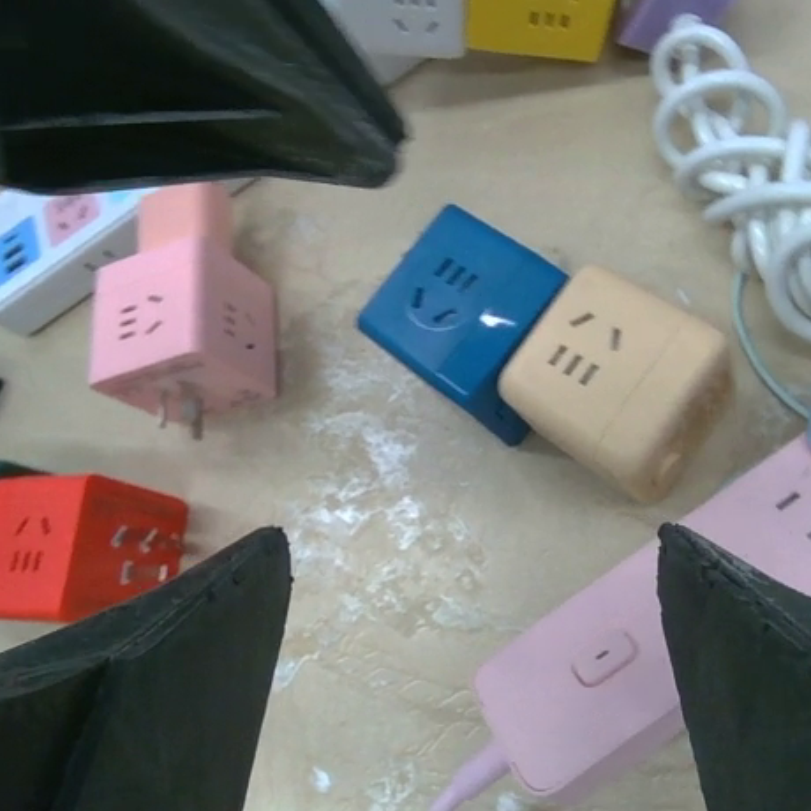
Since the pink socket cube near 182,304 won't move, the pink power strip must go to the left in the image to meet it.
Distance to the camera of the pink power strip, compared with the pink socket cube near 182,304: closer.
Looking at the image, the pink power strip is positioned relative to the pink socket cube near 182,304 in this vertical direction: down.
